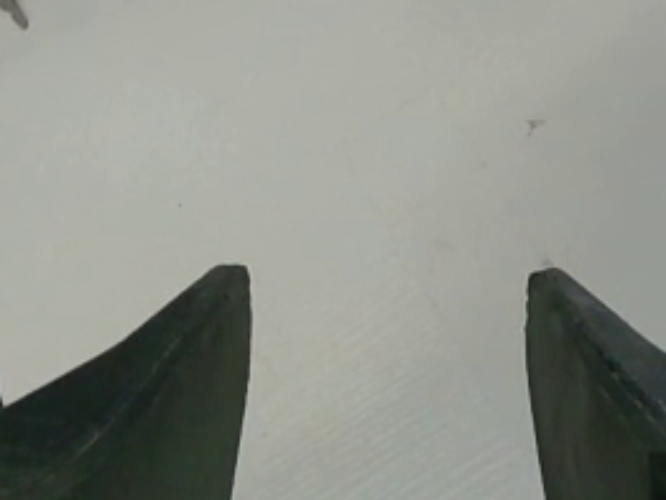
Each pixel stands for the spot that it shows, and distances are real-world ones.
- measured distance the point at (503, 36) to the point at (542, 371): 315 millimetres.
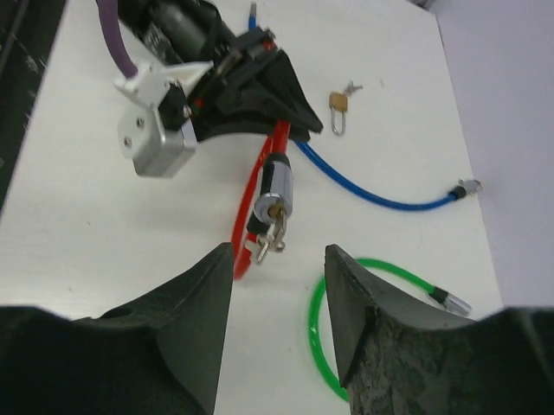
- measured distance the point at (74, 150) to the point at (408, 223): 460 millimetres.
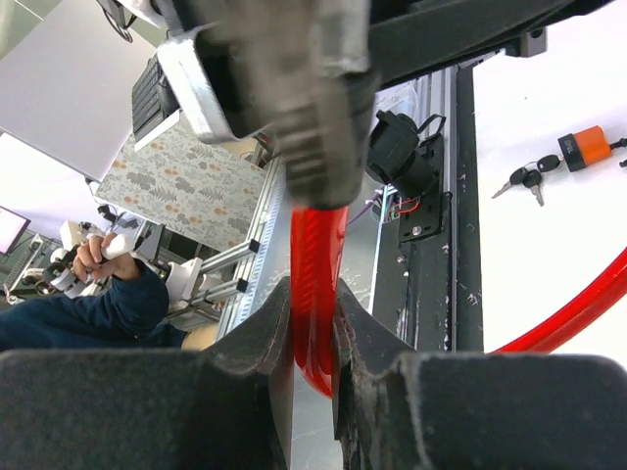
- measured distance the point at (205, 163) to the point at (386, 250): 2003 millimetres.
